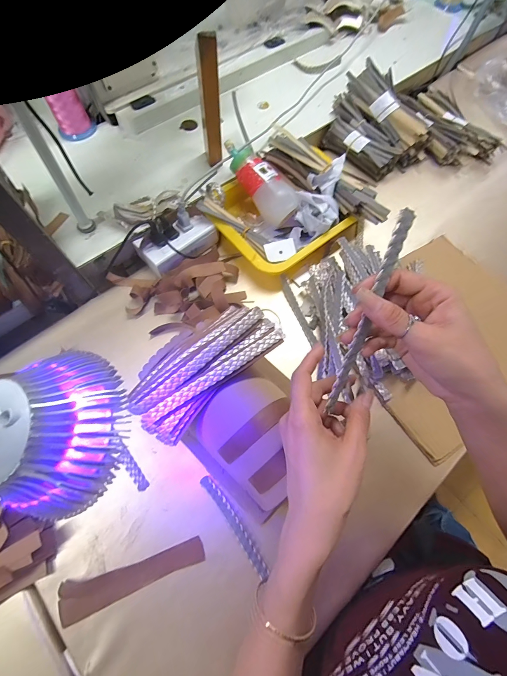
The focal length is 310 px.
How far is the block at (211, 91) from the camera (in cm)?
47.8
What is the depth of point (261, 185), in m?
0.492
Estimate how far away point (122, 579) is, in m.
0.351
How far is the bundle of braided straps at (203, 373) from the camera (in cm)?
32.9
